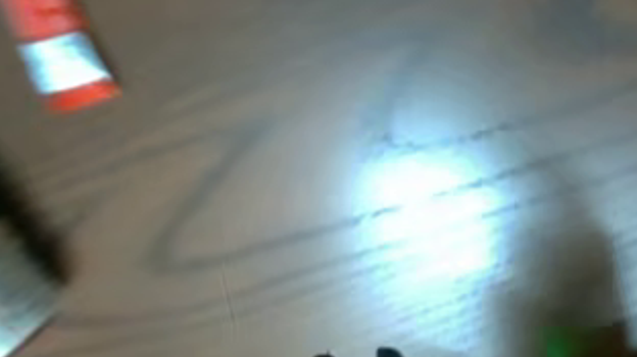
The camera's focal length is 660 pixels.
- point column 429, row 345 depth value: 0.34 meters
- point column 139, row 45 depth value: 0.31 meters
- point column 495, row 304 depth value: 0.32 meters
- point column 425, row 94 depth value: 0.29 meters
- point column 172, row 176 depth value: 0.33 meters
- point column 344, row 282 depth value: 0.34 meters
